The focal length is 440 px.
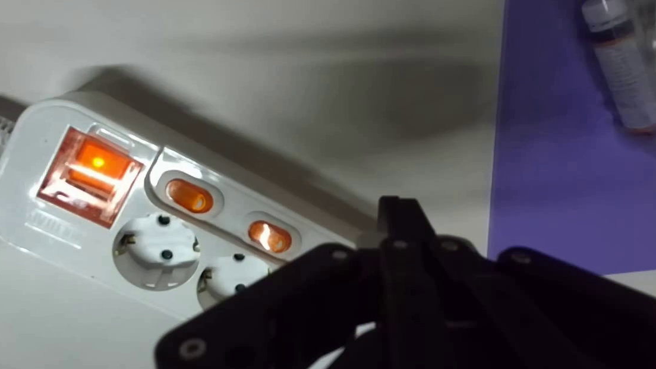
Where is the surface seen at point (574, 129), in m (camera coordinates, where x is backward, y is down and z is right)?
(-0.258, -0.033, 0.145)

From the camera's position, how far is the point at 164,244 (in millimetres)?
216

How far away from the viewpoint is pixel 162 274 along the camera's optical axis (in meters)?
0.21

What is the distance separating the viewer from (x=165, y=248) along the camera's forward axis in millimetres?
217

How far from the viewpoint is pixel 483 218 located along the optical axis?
26.8cm

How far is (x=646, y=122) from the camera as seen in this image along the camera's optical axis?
0.24 m

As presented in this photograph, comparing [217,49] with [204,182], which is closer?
[204,182]

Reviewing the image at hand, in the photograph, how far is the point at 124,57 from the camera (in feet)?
0.69

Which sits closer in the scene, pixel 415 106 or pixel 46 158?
pixel 46 158

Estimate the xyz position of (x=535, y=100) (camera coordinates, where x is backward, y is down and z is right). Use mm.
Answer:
(-249, -48, 118)

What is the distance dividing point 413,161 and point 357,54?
0.07 m

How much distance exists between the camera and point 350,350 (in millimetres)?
91

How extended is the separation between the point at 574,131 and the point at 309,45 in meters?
0.16

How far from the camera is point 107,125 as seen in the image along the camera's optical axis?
18.3 cm

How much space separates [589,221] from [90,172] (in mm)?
285

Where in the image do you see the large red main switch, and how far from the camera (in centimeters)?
[92, 176], 18.7 centimeters

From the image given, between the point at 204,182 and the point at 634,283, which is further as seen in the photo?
the point at 634,283

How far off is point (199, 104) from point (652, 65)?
0.23 metres
